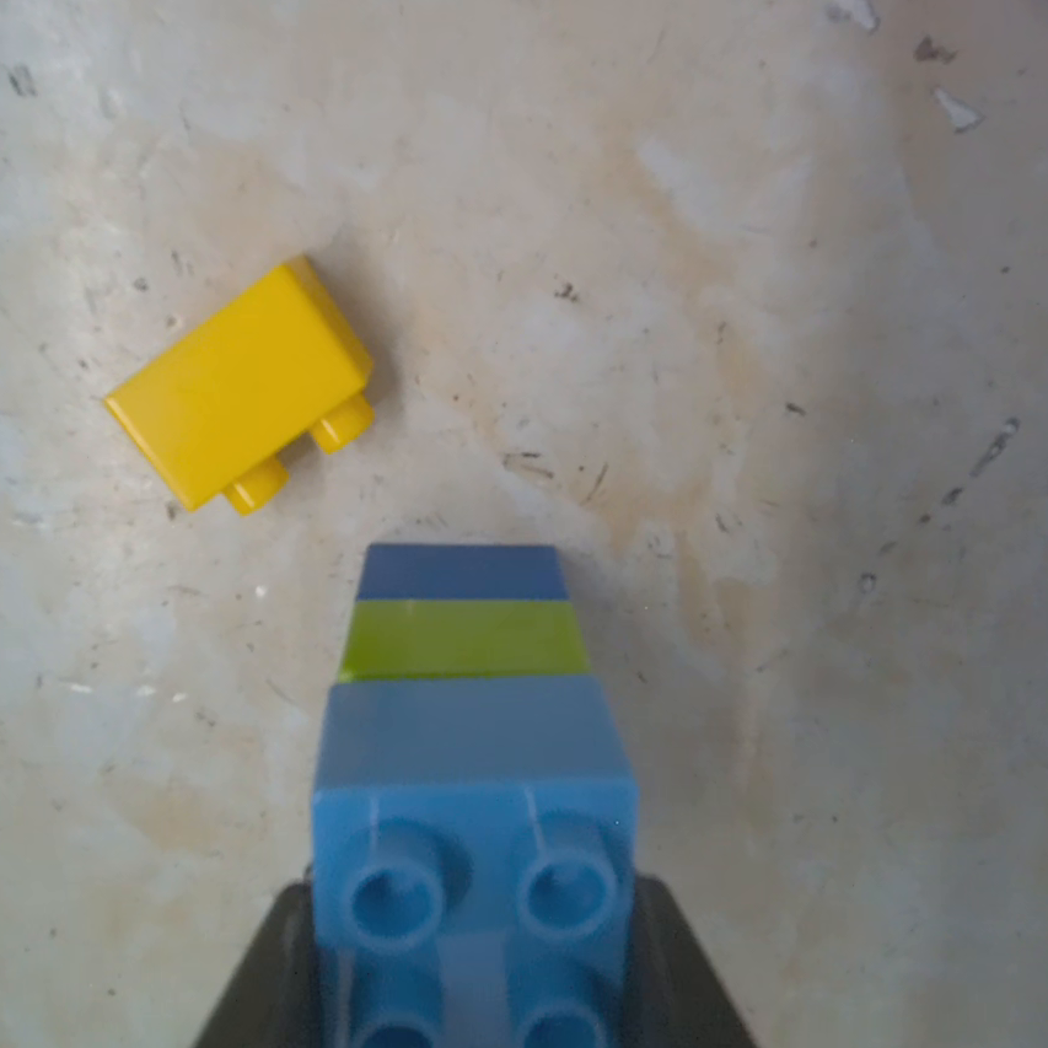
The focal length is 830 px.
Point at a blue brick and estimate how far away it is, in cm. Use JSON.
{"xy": [474, 779], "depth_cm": 8.1}
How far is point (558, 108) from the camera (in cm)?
11.9
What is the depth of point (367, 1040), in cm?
8.2
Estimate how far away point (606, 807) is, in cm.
8.1
